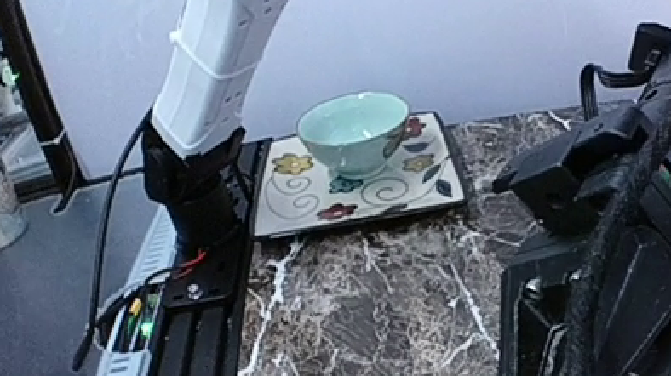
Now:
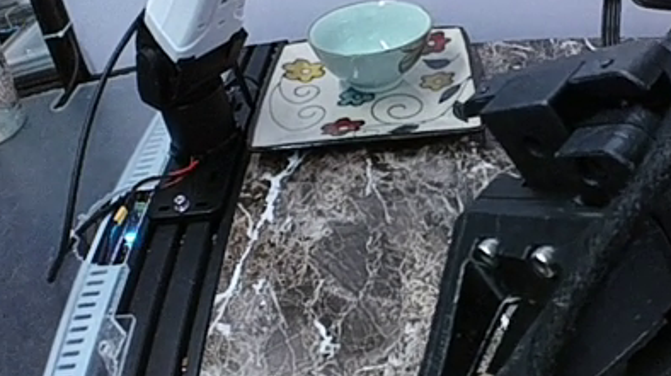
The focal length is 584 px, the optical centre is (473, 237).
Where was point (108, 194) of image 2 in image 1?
[120, 289]
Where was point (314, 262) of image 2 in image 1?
[327, 334]
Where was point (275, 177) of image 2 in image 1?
[279, 263]
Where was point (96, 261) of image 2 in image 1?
[116, 350]
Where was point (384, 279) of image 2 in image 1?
[393, 343]
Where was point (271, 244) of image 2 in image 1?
[284, 322]
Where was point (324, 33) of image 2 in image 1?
[311, 126]
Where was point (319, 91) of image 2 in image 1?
[310, 181]
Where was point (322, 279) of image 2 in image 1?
[337, 348]
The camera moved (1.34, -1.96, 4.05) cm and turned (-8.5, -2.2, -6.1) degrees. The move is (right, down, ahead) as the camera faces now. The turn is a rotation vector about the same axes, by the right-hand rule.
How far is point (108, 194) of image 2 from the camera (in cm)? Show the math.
Same point in image 1: (120, 289)
Lens distortion: too large to triangulate
Depth by eye ≈ 45.2 cm
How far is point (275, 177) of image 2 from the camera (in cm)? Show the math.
Same point in image 1: (279, 263)
Lens distortion: too large to triangulate
Depth by eye ≈ 47.4 cm
